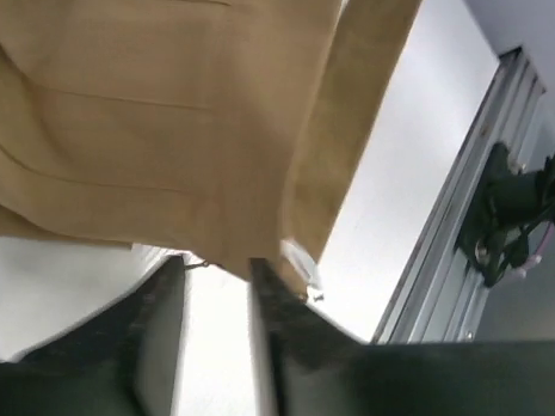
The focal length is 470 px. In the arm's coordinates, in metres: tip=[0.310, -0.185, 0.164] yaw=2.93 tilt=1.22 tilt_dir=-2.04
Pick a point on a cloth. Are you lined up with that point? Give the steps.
Cloth: at (5, 84)
Going straight down, the gripper lands at: (77, 298)
Offset right in the picture ≈ -0.056 m
Offset up in the picture ≈ 0.103 m
Picture right, in the arm's axes = (cos(yaw), sin(yaw)) = (cos(2.93), sin(2.93)) = (-0.978, 0.210)
Picture up, in the arm's axes = (-sin(yaw), cos(yaw)) = (-0.210, -0.978)
Move = offset right × picture right + offset up × picture up = -0.056 × (-0.978, 0.210) + 0.103 × (-0.210, -0.978) = (0.033, -0.112) m
Goal = tip + move = (0.310, -0.185) + (0.033, -0.112) = (0.343, -0.297) m
Length of the move = √(0.033² + (-0.112)²) = 0.117 m
Lined up (within 0.02 m)? 0.117 ≥ 0.02, so no
